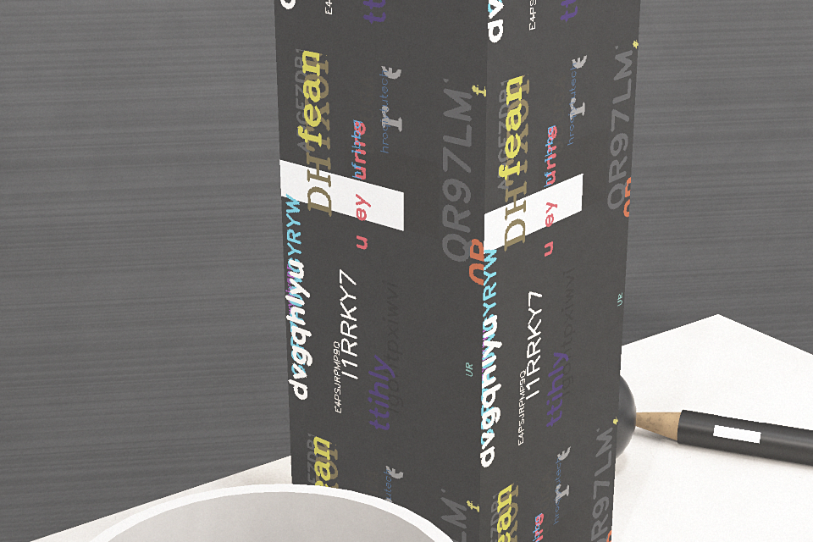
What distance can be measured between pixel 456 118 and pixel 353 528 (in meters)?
0.116

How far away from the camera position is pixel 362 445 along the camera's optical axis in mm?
414

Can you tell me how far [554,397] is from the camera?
406mm

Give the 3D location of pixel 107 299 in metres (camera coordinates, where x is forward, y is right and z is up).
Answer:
(0.781, -0.158, -0.015)

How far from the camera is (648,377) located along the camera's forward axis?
0.582 metres

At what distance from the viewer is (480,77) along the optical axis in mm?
349

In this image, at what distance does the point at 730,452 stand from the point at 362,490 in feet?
0.542

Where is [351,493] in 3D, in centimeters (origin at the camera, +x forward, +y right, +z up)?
(28.3, -1.1, -4.3)

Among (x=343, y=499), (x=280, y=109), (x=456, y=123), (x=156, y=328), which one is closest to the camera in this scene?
(x=343, y=499)

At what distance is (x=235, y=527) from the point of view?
285 millimetres

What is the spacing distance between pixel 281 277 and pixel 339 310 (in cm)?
38.7

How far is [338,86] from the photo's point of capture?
0.381 m

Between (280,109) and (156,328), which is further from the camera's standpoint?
(156,328)

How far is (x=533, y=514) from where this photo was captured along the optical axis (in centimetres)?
41.3

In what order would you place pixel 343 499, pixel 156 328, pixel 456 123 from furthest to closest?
pixel 156 328 → pixel 456 123 → pixel 343 499

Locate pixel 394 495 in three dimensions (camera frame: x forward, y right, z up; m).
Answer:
(0.411, -0.003, -0.063)

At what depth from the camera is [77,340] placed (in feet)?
2.583

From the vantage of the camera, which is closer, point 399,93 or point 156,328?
point 399,93

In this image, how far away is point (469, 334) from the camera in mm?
375

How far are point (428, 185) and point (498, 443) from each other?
0.072m

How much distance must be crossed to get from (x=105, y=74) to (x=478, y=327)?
1.370 ft

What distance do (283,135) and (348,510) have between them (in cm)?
14.5

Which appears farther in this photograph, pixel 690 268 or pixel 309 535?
pixel 690 268
